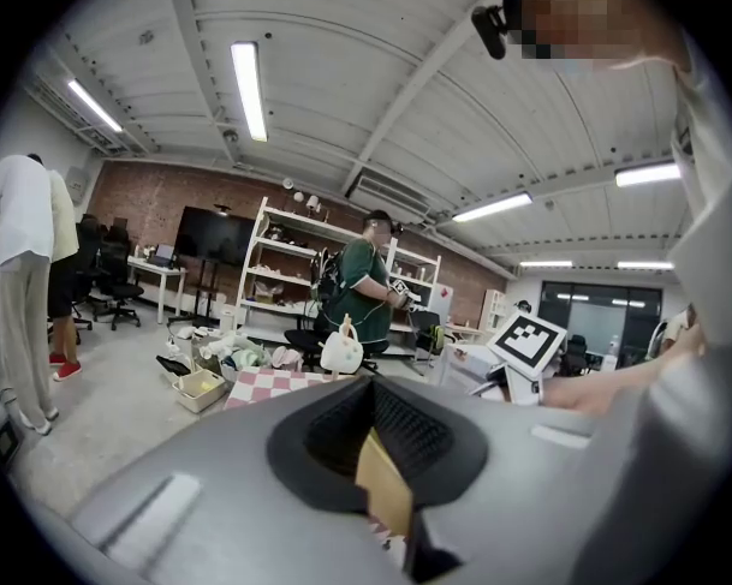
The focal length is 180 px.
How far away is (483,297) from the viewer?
15.348 ft

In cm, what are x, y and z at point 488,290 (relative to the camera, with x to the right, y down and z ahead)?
(354.8, -6.6, 466.9)

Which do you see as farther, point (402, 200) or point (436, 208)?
point (436, 208)

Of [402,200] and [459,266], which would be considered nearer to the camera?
[402,200]

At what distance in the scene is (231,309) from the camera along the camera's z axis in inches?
97.90

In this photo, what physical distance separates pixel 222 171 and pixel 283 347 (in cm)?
309.3

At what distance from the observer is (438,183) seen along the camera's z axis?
2349 mm

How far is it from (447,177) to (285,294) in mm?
2946

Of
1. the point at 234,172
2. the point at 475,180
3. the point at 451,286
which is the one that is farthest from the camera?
the point at 451,286

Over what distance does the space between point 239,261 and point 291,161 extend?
1815mm

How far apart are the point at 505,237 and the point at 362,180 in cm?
321.5

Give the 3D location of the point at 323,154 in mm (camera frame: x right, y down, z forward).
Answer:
(-610, -2005, 2213)

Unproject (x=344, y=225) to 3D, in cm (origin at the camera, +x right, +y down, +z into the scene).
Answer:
(-38.5, -120.0, 309.7)

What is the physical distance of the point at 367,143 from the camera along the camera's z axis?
1759 millimetres

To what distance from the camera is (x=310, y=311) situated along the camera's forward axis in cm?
243.3

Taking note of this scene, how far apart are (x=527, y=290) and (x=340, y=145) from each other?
20.344 ft

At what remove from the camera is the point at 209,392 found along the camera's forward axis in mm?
949

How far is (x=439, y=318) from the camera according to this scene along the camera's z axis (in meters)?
3.02

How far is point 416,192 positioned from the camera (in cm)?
268.6

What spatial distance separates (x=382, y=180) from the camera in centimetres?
245.8

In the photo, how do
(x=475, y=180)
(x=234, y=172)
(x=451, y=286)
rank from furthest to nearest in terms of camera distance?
(x=451, y=286) → (x=234, y=172) → (x=475, y=180)

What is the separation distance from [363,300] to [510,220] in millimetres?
3237

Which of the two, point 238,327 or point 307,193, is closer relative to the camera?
point 238,327
